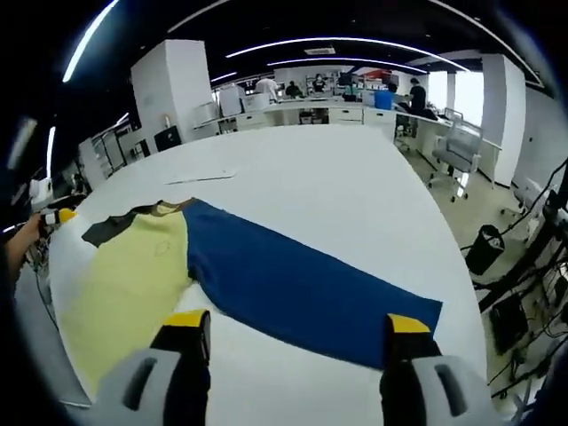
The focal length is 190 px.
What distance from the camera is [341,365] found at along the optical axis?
126 mm

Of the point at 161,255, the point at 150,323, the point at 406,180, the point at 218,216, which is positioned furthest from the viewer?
the point at 406,180

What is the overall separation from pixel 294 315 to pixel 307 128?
79.8 centimetres

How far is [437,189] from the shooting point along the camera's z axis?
5.328 feet

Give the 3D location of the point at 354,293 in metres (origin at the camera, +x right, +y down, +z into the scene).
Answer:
(0.062, 0.066, 0.173)

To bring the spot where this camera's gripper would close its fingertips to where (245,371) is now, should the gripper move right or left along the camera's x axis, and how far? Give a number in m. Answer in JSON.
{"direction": "left", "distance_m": 0.054}

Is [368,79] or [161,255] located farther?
[368,79]

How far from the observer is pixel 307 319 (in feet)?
0.520

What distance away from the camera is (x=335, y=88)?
14.193 ft

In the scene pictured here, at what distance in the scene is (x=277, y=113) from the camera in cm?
231.7

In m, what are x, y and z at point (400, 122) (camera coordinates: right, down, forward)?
(1.628, -1.593, 2.168)

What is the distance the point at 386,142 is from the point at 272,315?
638mm

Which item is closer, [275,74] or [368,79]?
[368,79]

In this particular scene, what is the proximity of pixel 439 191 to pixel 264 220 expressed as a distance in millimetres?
2168

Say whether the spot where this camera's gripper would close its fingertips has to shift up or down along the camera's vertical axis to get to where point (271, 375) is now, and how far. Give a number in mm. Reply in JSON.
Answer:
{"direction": "down", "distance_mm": 73}

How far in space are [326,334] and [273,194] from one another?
0.259 m

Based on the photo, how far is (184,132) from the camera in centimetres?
215.0

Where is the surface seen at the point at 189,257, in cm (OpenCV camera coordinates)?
(-14.1, 4.2, 22.7)

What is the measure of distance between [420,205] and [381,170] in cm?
14.1

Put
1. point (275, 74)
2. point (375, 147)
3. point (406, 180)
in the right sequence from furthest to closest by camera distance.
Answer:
point (275, 74)
point (375, 147)
point (406, 180)

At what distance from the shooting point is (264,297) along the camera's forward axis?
0.179 metres

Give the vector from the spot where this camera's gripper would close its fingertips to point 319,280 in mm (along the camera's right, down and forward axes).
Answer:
(17, -1, 61)

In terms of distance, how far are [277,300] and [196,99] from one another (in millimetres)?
3297

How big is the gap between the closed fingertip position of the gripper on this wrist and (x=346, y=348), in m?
0.060

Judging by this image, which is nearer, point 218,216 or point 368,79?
point 218,216

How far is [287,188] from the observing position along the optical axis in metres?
0.355

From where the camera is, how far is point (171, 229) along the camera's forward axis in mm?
285
